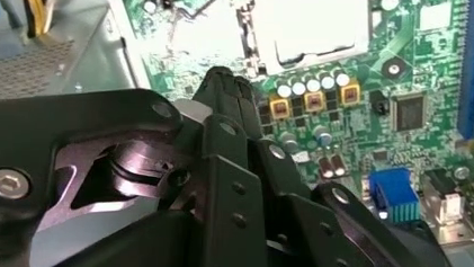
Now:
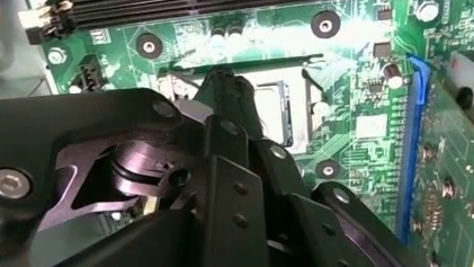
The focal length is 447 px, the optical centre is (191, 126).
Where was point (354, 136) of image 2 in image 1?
[418, 30]
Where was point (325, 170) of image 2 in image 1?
[391, 69]
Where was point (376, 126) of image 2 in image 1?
[440, 16]
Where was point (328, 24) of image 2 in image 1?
out of view
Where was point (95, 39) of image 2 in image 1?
out of view
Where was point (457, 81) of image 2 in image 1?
out of view
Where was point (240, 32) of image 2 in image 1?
out of view
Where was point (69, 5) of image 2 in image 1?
out of view
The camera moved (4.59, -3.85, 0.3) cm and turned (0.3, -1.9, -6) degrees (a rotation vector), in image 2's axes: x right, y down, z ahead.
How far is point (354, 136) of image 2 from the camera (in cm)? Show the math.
Same point in image 1: (418, 30)
Lens distortion: small
With the camera's turn undone = (418, 30) rotated by (-0.3, 1.9, 6) degrees = (446, 56)
Disparity in x = 446 - 354 = 92 px
Pixels from centre = 446 - 191 = 255 px
Depth = (focal length * move right - pixels from centre * move ahead) / disparity = (447 * 4.59 - 255 * 0.3) / 92 = (2051.73 - 76.5) / 92 = 1975.23 / 92 = 21.5 cm
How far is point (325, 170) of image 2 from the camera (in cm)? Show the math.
Same point in image 1: (391, 69)
Lens distortion: small
With the camera's turn undone = (391, 69) rotated by (-0.3, 1.9, 6) degrees = (414, 93)
Disparity in x = 414 - 325 = 89 px
Pixels from centre = 414 - 191 = 223 px
Depth = (focal length * move right - pixels from centre * move ahead) / disparity = (447 * 4.59 - 223 * 0.3) / 89 = (2051.73 - 66.9) / 89 = 1984.83 / 89 = 22.3 cm
